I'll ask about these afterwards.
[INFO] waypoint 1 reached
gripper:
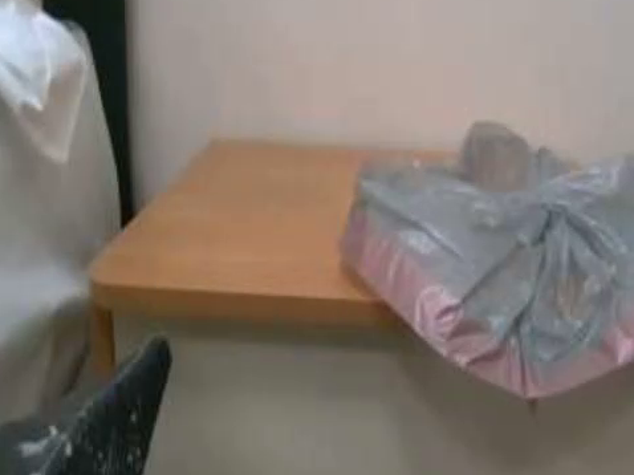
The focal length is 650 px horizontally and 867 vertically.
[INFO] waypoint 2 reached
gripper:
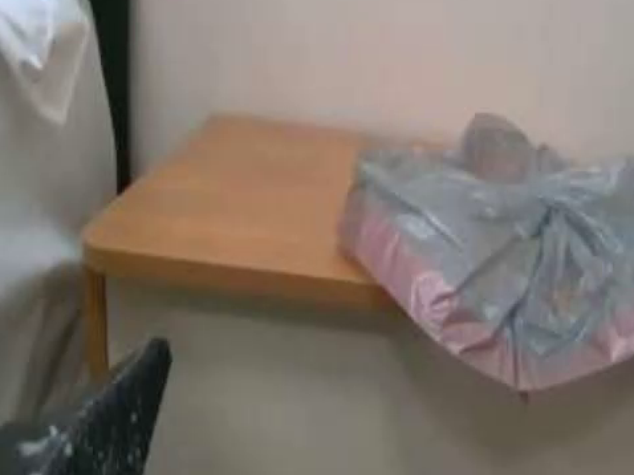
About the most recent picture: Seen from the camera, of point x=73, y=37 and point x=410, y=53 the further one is point x=410, y=53.
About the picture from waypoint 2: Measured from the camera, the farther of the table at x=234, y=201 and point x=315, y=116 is point x=315, y=116.
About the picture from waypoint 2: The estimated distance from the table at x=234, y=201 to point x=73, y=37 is 154 mm.
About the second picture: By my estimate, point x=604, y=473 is 420 mm from the camera.
